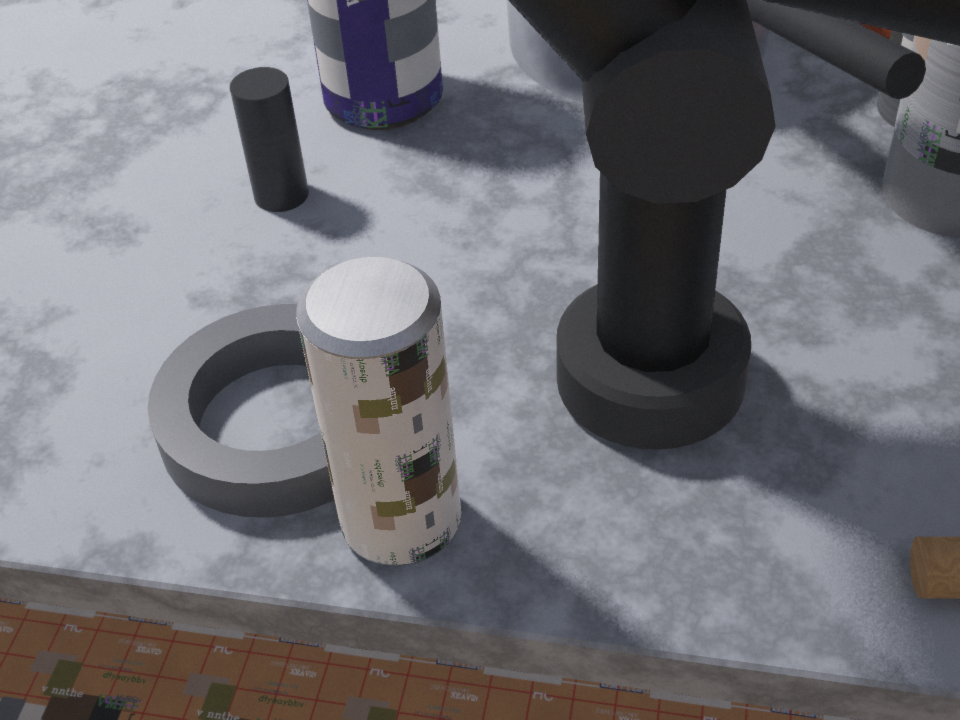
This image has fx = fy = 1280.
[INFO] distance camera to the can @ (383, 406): 469 mm
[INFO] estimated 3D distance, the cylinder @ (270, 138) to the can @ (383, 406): 263 mm
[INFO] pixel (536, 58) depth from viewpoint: 781 mm
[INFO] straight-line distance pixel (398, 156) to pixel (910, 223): 289 mm
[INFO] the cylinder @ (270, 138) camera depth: 682 mm
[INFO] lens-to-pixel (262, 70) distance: 683 mm
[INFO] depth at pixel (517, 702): 1209 mm
